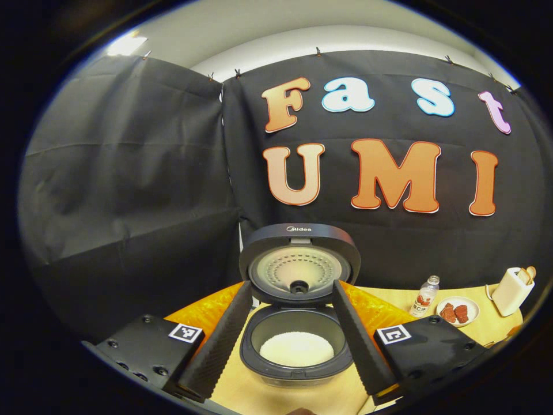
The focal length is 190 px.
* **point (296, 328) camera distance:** 39 cm
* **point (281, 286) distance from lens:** 39 cm
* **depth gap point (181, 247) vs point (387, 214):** 11 cm
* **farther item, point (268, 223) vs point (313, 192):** point (268, 223)
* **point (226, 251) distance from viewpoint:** 105 cm
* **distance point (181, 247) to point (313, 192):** 67 cm
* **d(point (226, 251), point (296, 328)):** 75 cm
